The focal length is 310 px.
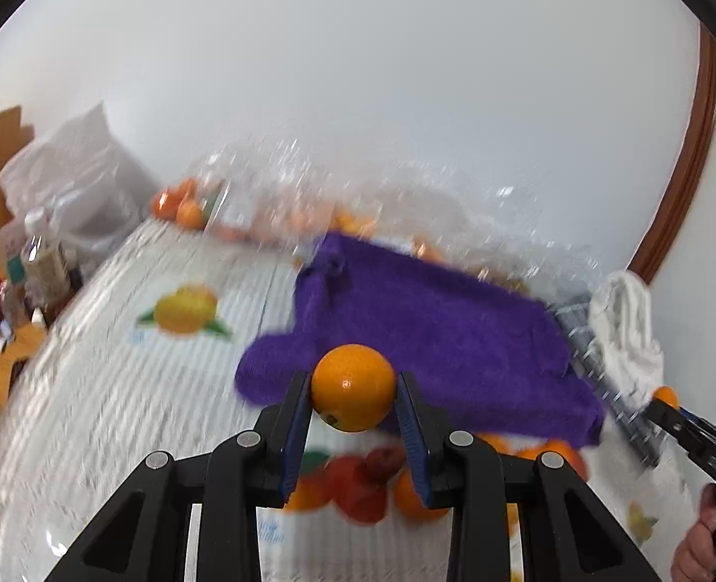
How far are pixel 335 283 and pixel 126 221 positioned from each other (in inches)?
14.11

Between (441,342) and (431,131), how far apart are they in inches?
11.98

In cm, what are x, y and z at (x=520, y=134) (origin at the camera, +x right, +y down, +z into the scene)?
(26.0, -25.3, 40.4)

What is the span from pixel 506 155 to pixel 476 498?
50.4 centimetres

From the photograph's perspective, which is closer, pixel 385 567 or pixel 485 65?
pixel 385 567

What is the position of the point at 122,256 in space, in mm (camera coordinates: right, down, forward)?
(-245, -38, 253)

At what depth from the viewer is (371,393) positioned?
105 millimetres

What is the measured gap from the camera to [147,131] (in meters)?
0.37

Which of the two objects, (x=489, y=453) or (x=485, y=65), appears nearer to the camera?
(x=489, y=453)

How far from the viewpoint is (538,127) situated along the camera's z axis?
394 millimetres

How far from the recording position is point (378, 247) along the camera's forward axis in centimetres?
36.6

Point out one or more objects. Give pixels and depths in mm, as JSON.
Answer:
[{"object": "patterned tablecloth", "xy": [107, 405], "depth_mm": 143}]

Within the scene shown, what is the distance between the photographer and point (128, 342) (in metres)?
0.19

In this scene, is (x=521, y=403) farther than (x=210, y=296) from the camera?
No

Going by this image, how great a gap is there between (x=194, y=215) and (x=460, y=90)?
40.0cm

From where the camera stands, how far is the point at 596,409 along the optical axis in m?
0.25

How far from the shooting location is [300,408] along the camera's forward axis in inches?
3.62

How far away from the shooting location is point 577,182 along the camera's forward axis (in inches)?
17.53
